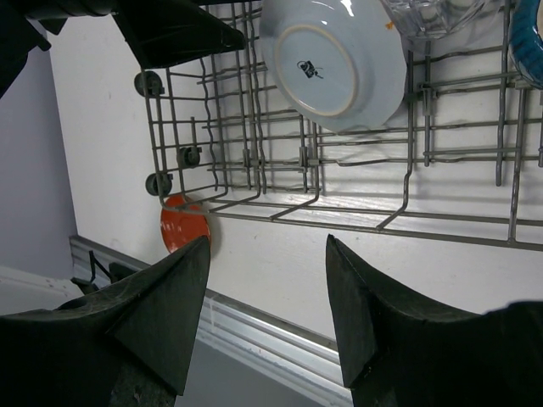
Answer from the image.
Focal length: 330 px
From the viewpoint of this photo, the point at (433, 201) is 31.1 cm away.
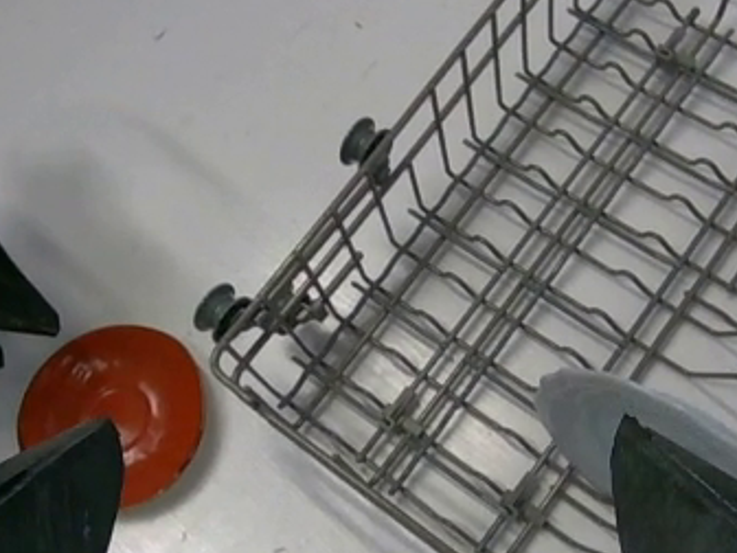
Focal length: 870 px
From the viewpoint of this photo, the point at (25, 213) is 61.1 cm away.
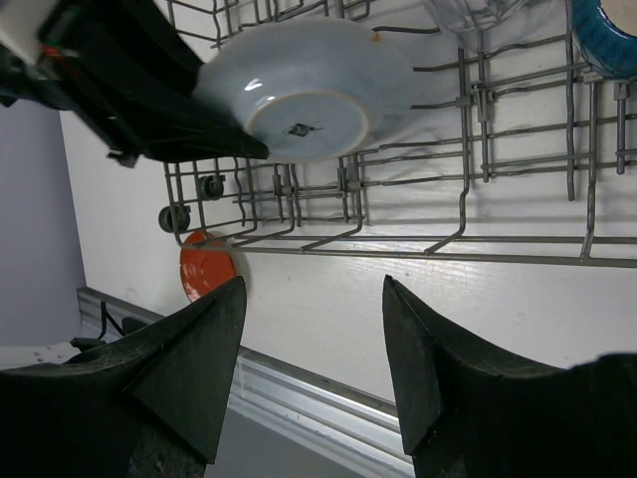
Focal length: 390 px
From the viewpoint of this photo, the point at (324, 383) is 44.7 cm away.
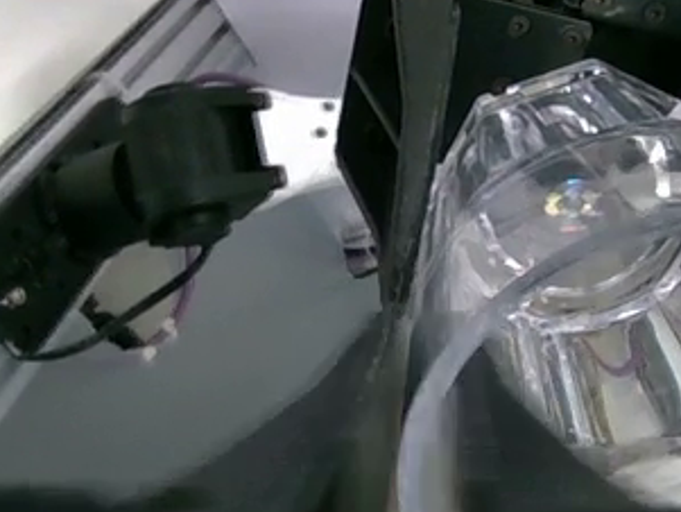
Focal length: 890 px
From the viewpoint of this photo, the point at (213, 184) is 49.1 cm away.
